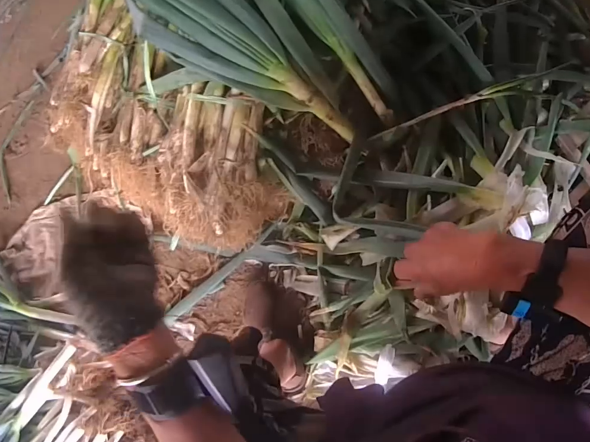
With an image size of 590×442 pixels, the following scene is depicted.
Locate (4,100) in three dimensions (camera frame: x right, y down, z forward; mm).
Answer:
(-1326, -521, 1209)

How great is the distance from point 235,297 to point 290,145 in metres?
0.348

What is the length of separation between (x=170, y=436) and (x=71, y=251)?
17.1 centimetres

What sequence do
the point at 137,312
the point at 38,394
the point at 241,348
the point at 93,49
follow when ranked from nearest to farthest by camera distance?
1. the point at 137,312
2. the point at 241,348
3. the point at 93,49
4. the point at 38,394

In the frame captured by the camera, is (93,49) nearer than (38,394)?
Yes

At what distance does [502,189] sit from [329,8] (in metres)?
0.416

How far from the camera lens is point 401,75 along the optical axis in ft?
2.196

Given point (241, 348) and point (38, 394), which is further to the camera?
point (38, 394)

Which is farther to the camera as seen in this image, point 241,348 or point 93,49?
point 93,49

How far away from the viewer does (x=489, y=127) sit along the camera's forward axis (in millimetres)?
599

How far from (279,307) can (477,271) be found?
1.655 ft

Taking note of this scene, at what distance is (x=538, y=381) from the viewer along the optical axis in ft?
1.014

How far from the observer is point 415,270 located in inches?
14.79

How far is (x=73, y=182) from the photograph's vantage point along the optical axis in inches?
38.07

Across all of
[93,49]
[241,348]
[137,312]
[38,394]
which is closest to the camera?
[137,312]

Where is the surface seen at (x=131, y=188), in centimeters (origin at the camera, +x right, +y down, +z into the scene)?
(-35.9, -6.7, 74.8)

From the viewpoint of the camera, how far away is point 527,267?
0.283 meters

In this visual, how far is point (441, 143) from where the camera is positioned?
606 millimetres

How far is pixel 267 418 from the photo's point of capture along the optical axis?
1.137 feet

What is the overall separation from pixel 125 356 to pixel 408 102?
2.088ft

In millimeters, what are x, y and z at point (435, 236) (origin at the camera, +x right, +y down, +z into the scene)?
(152, 18, 377)

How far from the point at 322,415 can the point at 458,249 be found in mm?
250

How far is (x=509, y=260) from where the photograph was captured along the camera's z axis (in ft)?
0.966
